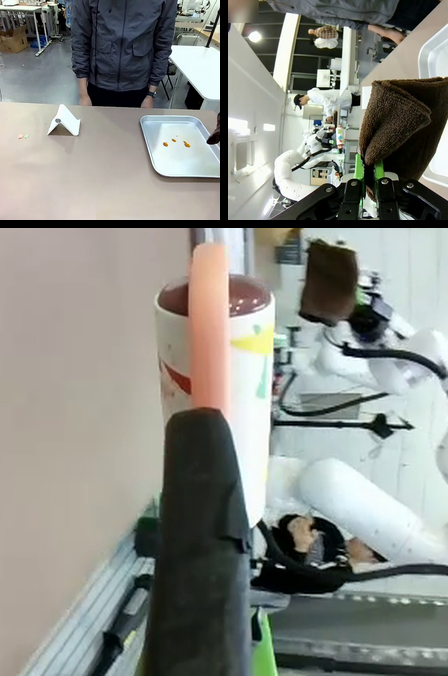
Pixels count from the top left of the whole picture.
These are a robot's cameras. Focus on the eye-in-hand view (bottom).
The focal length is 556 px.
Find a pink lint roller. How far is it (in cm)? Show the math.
Location: (209, 372)
Edges: (189, 330), (229, 330)
Span in pixels = 229 - 189 = 40 px
True span ≈ 1.2 cm
Depth = focal length × true span / span in pixels = 556 × 1.2 / 40 = 16.7 cm
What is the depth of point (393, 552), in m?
1.047
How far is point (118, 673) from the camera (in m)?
0.977
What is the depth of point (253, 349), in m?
0.181
